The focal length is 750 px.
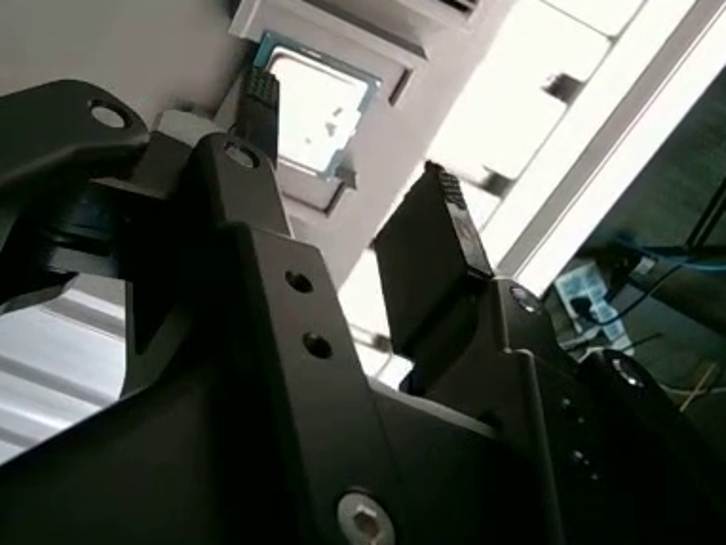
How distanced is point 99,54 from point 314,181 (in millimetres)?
79

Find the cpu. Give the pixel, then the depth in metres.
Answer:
(318, 112), 0.225 metres

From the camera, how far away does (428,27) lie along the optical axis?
0.23m

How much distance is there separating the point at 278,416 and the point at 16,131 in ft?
0.17

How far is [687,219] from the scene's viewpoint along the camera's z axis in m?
1.30

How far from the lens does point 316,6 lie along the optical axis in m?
0.21

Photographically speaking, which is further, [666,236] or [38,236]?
[666,236]

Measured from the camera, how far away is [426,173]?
157 millimetres

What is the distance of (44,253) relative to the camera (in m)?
0.10

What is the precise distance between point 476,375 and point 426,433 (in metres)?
0.03

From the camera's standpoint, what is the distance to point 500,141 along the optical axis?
25.9cm

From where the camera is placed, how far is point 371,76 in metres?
0.22

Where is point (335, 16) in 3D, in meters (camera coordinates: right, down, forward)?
(-0.008, -0.075, 0.215)

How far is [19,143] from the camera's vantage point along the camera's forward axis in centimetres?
9.1

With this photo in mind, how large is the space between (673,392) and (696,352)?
0.335ft

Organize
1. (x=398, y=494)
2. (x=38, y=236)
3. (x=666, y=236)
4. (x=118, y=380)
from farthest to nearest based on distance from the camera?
(x=666, y=236)
(x=118, y=380)
(x=38, y=236)
(x=398, y=494)

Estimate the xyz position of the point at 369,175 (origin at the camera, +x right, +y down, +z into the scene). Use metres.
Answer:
(0.002, -0.033, 0.253)
